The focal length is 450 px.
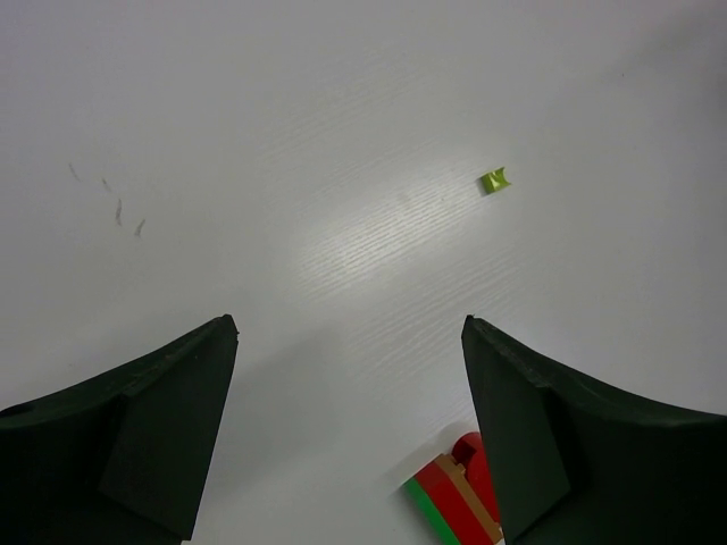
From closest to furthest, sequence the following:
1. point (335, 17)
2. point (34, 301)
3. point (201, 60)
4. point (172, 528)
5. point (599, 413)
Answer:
1. point (599, 413)
2. point (172, 528)
3. point (34, 301)
4. point (201, 60)
5. point (335, 17)

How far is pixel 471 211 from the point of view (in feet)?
1.182

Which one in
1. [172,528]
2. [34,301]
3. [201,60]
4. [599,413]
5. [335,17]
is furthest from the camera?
[335,17]

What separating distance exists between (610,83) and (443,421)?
33.1 centimetres

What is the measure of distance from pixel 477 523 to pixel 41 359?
1.047 feet

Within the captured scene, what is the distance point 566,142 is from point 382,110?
16.4cm

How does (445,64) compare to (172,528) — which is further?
(445,64)

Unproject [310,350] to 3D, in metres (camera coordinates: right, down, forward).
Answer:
(-0.042, 0.057, 0.327)

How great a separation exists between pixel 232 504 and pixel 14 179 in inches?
10.43

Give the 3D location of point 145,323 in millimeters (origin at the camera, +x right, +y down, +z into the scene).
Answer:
(-153, 35, 305)

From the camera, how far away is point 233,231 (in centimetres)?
32.0

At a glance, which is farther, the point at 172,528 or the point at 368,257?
the point at 368,257

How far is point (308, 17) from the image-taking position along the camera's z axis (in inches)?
13.40

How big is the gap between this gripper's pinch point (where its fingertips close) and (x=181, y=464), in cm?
6.4

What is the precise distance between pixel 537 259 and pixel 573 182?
76 mm

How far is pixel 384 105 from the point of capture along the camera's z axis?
0.350 m

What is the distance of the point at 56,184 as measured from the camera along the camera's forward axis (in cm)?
29.7

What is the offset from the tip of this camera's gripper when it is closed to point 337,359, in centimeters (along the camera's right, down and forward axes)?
(-1.5, 4.6, 18.2)

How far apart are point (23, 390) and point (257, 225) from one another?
0.186m

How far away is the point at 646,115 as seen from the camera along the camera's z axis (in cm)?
40.2

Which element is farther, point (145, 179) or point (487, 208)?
point (487, 208)

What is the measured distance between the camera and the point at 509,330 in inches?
14.25

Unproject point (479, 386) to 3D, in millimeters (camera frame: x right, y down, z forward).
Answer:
(33, 33, 131)

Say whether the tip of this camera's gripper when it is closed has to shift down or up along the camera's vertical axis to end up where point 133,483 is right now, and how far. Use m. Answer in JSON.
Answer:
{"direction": "down", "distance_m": 0.022}

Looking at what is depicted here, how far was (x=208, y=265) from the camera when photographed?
1.035ft

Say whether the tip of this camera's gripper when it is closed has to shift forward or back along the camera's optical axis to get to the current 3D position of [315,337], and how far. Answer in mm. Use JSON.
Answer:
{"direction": "forward", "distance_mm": 179}

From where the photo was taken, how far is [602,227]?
15.18 inches
